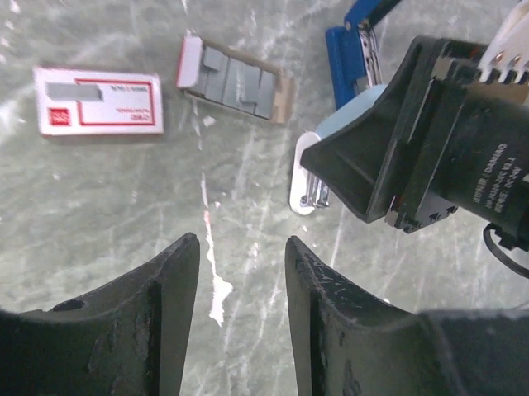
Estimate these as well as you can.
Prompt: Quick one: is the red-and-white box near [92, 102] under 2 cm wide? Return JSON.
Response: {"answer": false}

